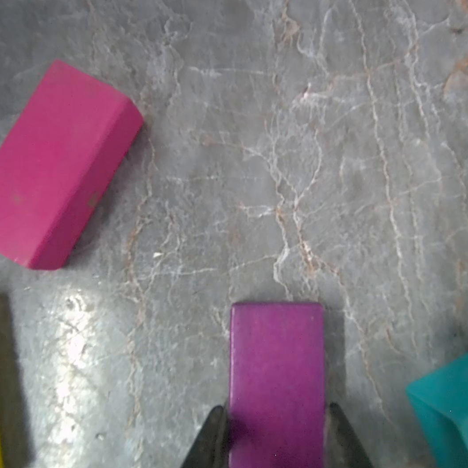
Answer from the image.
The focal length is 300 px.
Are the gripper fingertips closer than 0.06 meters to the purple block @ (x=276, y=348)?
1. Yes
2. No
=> 1.
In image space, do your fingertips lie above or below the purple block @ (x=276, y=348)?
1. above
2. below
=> 2.
